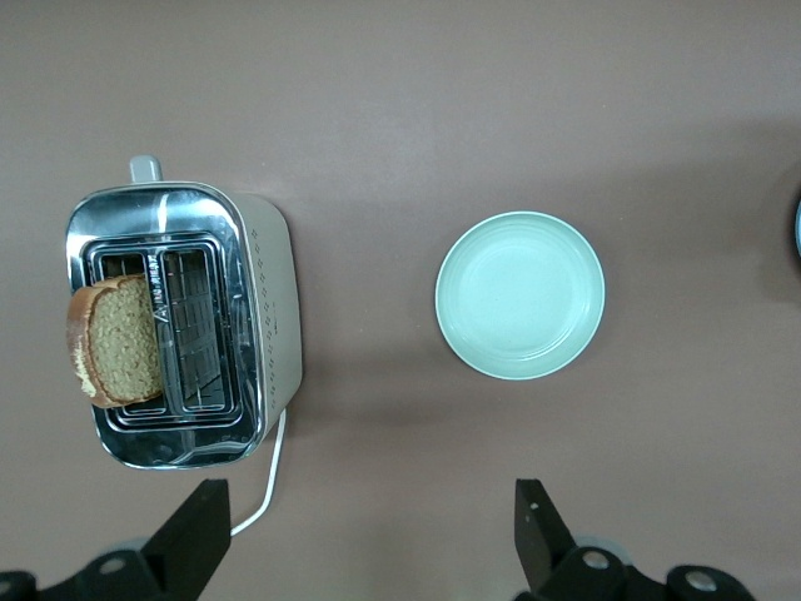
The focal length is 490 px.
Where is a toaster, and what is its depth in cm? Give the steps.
Location: (209, 249)
Edges: (168, 182), (208, 465)
Size in pixels = sqrt((208 - 168)^2 + (465 - 182)^2) = 286 px
True size ≈ 24.5 cm
Depth = focal length * true size / size in pixels = 490 * 24.5 / 286 = 42.0 cm
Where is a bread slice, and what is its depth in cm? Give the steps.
Location: (113, 343)
Edges: (101, 280), (124, 405)
Size in pixels = sqrt((124 - 101)^2 + (405 - 280)^2) = 127 px
True size ≈ 10.3 cm
Depth = focal length * true size / size in pixels = 490 * 10.3 / 127 = 39.7 cm
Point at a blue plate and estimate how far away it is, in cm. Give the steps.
Location: (521, 278)
Edges: (436, 295), (603, 295)
Size in pixels = 603 - 436 = 167 px
True size ≈ 19.8 cm
Depth = focal length * true size / size in pixels = 490 * 19.8 / 167 = 58.1 cm
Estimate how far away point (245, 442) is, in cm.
42.9
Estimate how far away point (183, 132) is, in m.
0.561
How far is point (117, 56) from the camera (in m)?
0.548
